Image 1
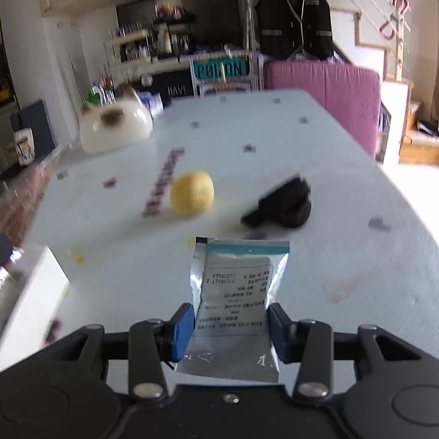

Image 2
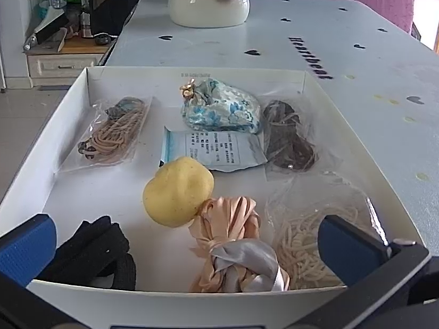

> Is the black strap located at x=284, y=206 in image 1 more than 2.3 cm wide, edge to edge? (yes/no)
Yes
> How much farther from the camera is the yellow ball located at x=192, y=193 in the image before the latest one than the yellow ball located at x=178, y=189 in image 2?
4.5 cm
